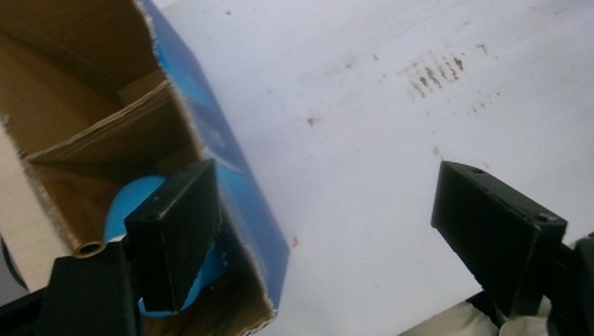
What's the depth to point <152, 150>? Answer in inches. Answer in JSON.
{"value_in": 11.0}
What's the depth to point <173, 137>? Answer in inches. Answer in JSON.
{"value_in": 10.9}
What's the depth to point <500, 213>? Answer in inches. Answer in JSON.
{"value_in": 2.9}
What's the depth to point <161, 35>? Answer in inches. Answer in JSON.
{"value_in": 8.1}
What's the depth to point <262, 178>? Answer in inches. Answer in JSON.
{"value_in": 13.4}
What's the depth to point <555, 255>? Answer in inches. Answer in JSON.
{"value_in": 2.6}
